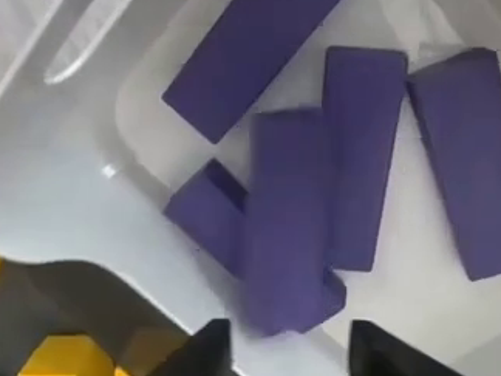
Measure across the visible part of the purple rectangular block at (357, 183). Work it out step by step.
Actual size ~ 7.6 cm
Edges: (352, 270), (367, 48)
Apparent size = sqrt((367 - 352)**2 + (270 - 48)**2) = 223 px
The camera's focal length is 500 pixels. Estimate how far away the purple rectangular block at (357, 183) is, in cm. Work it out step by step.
Depth = focal length * actual size / apparent size = 500 * 7.6 / 223 = 17.0 cm
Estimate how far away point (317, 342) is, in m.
0.212
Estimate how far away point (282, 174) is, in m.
0.173
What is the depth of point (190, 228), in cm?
19.0
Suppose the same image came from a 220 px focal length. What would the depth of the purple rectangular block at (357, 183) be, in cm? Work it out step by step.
Depth = focal length * actual size / apparent size = 220 * 7.6 / 223 = 7.5 cm
